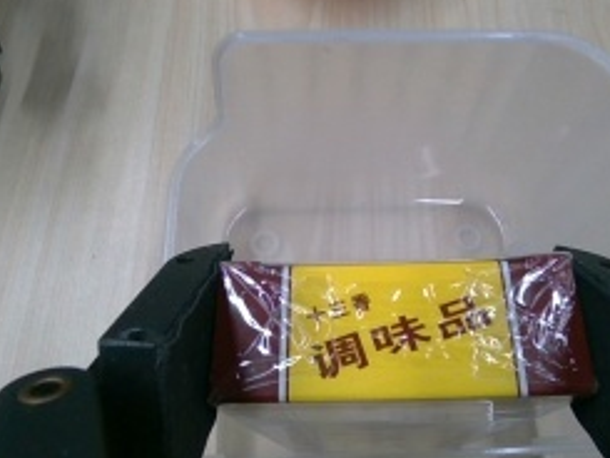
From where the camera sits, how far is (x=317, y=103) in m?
0.185

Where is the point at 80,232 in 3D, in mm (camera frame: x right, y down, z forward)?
(-95, 2, 235)

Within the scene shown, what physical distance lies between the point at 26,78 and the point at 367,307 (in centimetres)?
25.1

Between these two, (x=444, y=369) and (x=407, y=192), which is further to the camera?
(x=407, y=192)

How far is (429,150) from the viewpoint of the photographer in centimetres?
20.9

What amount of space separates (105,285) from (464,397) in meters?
0.183

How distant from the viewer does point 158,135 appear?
25.5 cm

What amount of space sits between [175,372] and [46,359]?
16.9 centimetres

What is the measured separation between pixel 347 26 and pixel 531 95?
0.436ft

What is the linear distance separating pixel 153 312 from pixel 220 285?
0.046 feet

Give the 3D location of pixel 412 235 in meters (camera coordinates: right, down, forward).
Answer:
(0.047, 0.003, 0.234)

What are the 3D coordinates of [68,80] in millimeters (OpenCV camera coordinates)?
(-113, -71, 268)

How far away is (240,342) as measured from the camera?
8.1 centimetres

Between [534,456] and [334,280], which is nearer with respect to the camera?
[334,280]

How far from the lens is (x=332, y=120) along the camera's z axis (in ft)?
0.634

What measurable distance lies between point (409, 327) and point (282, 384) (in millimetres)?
20

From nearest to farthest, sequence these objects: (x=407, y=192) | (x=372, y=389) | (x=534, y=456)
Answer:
(x=372, y=389) < (x=534, y=456) < (x=407, y=192)

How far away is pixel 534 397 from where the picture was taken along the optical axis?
2.96 inches

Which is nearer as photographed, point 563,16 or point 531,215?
point 531,215

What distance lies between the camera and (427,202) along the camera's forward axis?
23.9 cm

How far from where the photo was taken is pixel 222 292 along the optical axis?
85 millimetres

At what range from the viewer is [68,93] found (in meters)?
0.265

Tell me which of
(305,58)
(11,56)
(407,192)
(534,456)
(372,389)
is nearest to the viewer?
(372,389)
